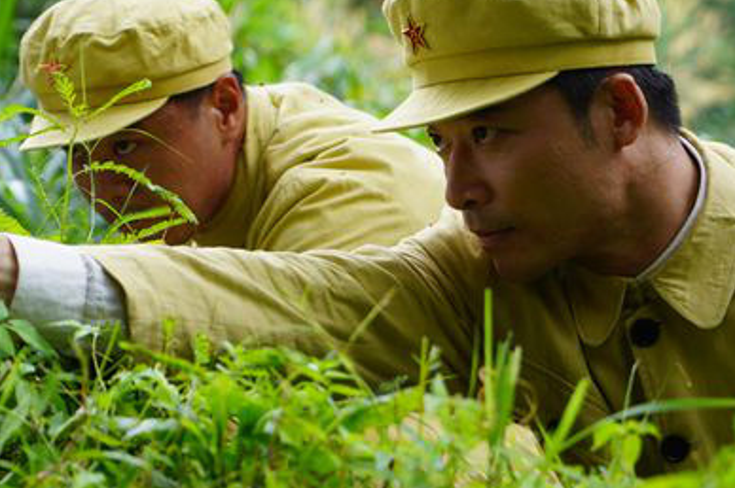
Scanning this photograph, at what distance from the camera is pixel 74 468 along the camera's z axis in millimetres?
1442

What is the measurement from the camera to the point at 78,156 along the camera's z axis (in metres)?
2.85

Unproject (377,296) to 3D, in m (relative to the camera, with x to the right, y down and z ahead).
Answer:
(0.01, 0.07, 1.97)

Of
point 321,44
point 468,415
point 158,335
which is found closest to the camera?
point 468,415

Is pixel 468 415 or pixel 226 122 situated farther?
pixel 226 122

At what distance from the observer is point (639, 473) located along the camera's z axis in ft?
6.65

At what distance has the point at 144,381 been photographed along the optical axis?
1.59 meters

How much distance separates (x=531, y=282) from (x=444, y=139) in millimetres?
244

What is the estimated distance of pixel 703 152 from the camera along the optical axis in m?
2.12

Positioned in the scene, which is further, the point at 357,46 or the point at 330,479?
the point at 357,46

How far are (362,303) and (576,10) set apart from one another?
464mm

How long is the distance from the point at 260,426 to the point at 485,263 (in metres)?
0.71

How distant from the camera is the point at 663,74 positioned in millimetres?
2123

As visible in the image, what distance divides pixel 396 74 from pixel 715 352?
16.3ft

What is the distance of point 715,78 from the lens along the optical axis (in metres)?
30.9

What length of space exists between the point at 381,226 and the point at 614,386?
527 millimetres

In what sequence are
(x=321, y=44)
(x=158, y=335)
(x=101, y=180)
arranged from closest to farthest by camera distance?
(x=158, y=335) < (x=101, y=180) < (x=321, y=44)

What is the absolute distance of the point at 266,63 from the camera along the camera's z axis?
547cm

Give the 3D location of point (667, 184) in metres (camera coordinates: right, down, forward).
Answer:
(0.40, -0.08, 2.06)

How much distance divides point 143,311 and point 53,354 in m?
0.15

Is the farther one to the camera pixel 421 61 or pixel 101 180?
pixel 101 180

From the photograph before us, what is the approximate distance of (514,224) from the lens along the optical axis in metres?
1.95

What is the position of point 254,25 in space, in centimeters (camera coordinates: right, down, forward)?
(-43, -84, 583)
